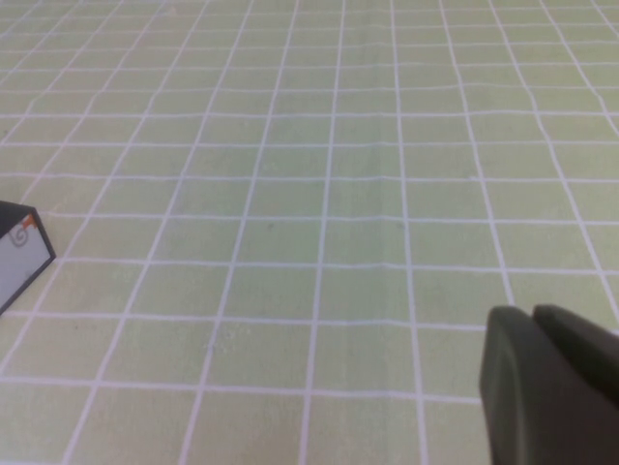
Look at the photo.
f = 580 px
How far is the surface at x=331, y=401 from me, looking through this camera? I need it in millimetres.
259 mm
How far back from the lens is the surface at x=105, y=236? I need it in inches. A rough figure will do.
14 in
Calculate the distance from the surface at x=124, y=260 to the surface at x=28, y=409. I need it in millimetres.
98 mm
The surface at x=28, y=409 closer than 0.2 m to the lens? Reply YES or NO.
NO
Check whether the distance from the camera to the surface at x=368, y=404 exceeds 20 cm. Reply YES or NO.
YES
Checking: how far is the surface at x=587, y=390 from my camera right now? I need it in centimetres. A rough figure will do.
9 cm
